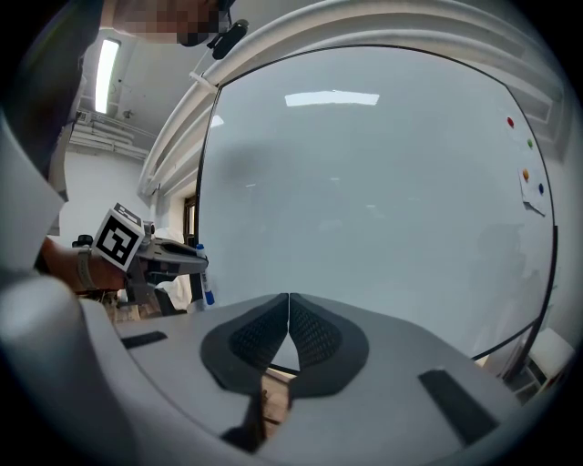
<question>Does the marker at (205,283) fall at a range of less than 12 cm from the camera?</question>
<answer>no</answer>
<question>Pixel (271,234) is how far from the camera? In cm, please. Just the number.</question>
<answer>25.6</answer>
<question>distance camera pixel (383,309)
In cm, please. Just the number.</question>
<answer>19.1</answer>
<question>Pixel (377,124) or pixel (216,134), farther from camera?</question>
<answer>pixel (216,134)</answer>
